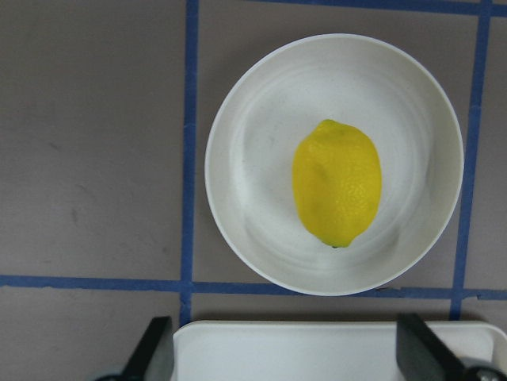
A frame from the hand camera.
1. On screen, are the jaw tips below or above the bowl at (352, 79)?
Below.
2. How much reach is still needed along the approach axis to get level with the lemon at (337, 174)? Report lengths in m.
0.087 m.
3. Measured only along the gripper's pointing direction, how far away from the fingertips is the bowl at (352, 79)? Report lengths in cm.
14.5 cm.
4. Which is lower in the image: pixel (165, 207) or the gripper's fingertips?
The gripper's fingertips.
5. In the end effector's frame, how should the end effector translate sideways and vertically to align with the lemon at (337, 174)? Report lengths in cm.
4.1 cm right, 5.9 cm up.
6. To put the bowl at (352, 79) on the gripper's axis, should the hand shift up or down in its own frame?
Up.
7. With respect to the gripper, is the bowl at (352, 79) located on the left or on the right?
Right.
